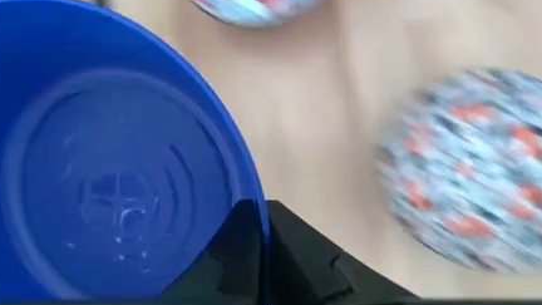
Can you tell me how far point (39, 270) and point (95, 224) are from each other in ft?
0.094

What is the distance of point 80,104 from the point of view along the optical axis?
137mm

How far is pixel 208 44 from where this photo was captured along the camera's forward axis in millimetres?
350

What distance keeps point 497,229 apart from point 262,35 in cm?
22.2

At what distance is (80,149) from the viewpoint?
0.140 meters

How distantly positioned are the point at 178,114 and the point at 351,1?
0.800 feet

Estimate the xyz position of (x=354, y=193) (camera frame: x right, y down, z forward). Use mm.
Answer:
(64, 32, 327)

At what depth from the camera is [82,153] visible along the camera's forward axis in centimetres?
14.1

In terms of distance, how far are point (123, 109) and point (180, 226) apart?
0.045 m

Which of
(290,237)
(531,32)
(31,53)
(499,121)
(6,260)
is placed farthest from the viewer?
(531,32)

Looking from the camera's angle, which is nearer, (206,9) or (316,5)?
(206,9)

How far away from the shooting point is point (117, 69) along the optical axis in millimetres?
132

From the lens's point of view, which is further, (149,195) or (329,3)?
(329,3)

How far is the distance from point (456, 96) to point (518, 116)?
4.2cm

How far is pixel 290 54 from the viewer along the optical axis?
339 millimetres

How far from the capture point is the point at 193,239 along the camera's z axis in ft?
0.460

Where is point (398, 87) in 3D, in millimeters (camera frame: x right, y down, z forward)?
(97, -50, 325)

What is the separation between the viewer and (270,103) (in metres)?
0.340

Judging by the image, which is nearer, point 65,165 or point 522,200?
point 65,165

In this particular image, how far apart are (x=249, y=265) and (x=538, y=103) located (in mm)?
263

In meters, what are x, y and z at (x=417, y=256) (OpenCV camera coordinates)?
(0.109, 0.078, 0.319)

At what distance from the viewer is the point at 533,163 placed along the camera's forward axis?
0.935 feet

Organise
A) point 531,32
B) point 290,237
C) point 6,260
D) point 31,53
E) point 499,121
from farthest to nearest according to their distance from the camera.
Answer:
point 531,32, point 499,121, point 6,260, point 31,53, point 290,237
